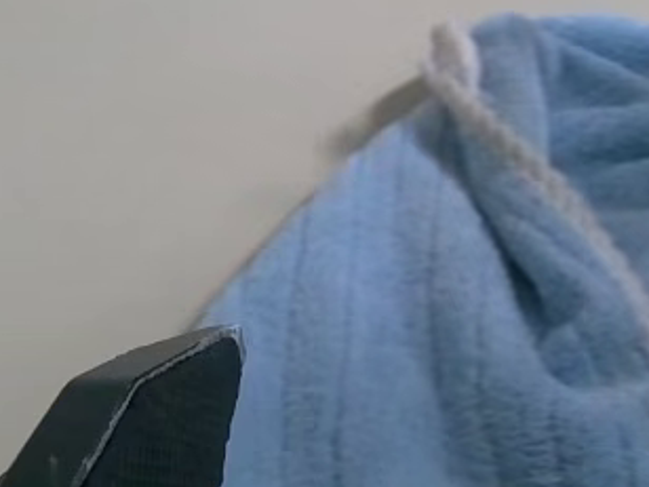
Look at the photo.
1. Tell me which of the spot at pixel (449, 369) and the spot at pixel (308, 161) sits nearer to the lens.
the spot at pixel (449, 369)
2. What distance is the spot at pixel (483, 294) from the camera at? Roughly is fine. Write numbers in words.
twenty-one centimetres
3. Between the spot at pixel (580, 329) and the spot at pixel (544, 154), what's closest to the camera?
the spot at pixel (580, 329)
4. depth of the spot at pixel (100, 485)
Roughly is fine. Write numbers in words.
seven centimetres
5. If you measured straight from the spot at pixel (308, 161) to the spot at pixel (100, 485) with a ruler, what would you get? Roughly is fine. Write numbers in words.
twenty-one centimetres
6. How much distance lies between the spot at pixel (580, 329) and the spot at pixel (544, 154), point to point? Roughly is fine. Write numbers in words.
eight centimetres
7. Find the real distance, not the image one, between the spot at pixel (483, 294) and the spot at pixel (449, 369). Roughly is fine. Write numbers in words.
three centimetres
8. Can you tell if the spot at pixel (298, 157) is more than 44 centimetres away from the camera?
no
